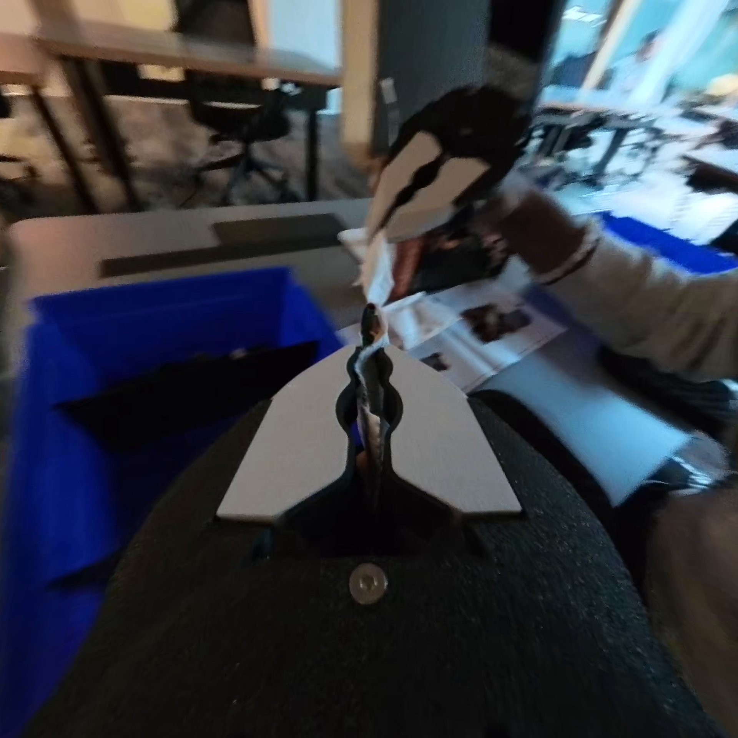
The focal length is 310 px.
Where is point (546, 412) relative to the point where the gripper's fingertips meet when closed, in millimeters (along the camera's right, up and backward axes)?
(225, -64, -249)

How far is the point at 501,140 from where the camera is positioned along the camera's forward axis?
0.730 ft

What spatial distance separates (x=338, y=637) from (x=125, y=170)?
2.19 m

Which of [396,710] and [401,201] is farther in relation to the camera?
[401,201]

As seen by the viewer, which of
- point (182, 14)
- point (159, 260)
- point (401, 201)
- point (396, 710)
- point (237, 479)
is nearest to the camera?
point (396, 710)

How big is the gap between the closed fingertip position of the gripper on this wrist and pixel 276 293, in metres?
0.24

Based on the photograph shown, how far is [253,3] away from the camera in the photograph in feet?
10.45

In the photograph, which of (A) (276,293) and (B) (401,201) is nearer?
(B) (401,201)

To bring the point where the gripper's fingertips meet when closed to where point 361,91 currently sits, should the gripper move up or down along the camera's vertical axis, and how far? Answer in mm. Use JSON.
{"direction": "up", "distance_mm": 339}

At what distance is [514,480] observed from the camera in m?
0.07

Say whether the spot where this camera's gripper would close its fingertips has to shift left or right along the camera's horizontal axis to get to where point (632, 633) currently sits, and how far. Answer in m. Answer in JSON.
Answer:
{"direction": "right", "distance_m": 0.040}

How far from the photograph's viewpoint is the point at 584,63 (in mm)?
3089

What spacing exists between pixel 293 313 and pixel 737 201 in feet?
18.02

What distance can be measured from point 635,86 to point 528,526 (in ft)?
19.59

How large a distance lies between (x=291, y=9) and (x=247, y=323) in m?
4.86

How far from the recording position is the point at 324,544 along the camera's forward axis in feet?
0.75

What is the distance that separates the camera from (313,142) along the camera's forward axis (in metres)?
1.89

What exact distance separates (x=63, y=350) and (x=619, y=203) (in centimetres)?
462.0

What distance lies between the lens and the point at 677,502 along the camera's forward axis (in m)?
0.34

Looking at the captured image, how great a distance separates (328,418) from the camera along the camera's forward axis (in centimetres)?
8.8

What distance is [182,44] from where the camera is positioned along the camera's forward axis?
138.7cm

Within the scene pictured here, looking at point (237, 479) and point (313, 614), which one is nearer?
point (313, 614)

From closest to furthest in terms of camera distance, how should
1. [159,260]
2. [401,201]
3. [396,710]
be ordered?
1. [396,710]
2. [401,201]
3. [159,260]

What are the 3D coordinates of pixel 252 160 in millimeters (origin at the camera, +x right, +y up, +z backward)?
(-784, 1406, -2087)

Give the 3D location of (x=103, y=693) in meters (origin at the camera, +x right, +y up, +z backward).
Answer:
(-0.034, -0.042, -0.040)

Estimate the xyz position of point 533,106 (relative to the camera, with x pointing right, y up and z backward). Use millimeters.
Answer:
(125, 199, -235)

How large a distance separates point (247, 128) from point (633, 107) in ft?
11.16
